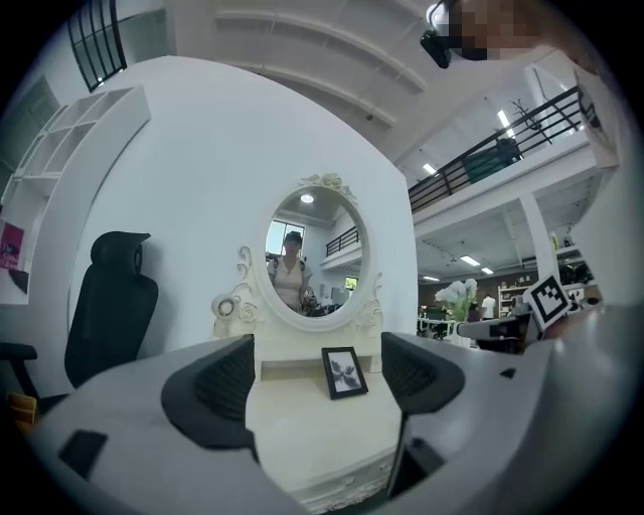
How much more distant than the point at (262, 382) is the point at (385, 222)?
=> About 483 millimetres
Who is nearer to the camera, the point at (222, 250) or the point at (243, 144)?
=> The point at (222, 250)
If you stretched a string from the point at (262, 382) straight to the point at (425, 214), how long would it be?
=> About 3464 millimetres
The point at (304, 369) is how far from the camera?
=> About 481 millimetres
